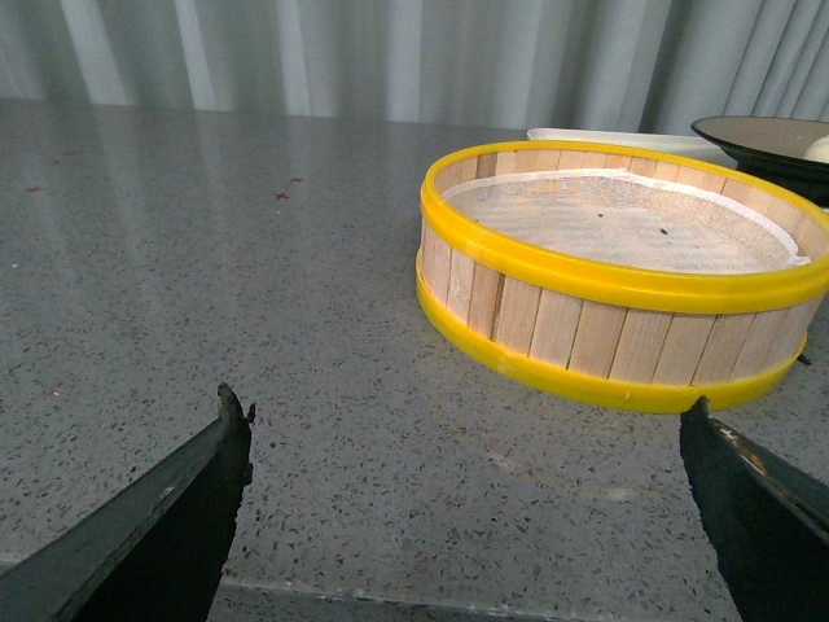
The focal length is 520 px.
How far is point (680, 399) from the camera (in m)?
0.222
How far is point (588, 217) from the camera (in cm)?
35.7
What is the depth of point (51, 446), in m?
0.197
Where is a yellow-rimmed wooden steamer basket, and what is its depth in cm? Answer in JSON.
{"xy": [626, 336], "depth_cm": 21.0}
